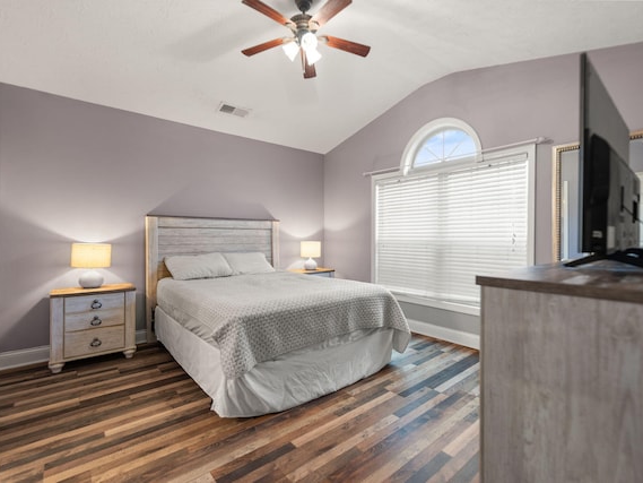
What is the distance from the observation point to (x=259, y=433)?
6.46 ft

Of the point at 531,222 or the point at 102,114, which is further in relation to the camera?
the point at 102,114

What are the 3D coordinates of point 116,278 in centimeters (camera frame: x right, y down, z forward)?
(-207, 38, 352)

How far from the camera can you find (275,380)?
86.5 inches

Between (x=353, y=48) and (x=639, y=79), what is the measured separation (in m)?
2.15

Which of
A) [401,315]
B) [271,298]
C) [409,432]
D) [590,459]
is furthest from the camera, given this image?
[401,315]

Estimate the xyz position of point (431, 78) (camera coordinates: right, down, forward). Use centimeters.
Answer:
(120, -176, 359)

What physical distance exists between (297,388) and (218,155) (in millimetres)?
2998

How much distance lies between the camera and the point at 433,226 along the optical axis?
376 cm

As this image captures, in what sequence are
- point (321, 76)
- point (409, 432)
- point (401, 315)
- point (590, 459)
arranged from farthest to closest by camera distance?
point (321, 76), point (401, 315), point (409, 432), point (590, 459)

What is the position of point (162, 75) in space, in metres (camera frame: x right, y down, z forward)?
(-1.45, -1.52, 3.15)

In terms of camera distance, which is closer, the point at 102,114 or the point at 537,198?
the point at 537,198

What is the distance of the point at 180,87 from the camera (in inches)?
131

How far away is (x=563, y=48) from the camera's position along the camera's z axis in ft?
8.63

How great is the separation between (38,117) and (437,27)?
11.7 ft

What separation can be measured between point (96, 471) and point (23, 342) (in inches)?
82.5

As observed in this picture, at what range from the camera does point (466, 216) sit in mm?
3457

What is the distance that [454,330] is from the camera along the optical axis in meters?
3.52

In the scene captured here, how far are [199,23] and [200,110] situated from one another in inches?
48.6

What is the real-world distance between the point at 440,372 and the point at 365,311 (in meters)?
0.84

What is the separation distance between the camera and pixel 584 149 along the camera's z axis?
938mm

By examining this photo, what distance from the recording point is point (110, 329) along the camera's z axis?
122 inches

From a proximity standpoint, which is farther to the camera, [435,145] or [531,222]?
[435,145]
